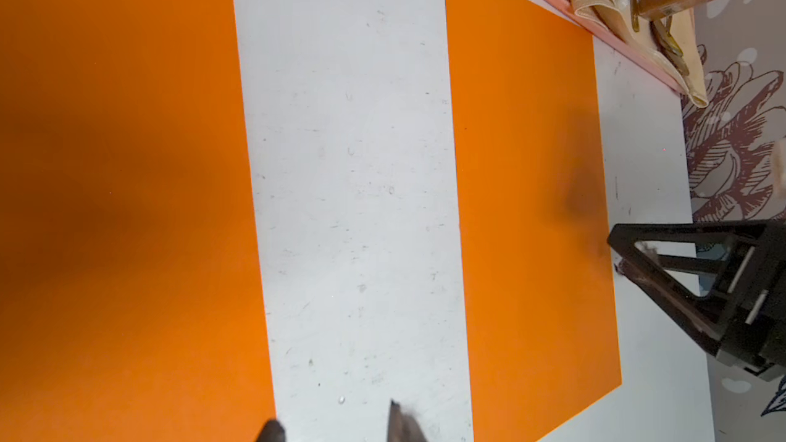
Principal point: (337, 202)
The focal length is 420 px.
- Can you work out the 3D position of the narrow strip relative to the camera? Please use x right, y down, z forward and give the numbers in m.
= (-0.091, -0.012, 0.134)
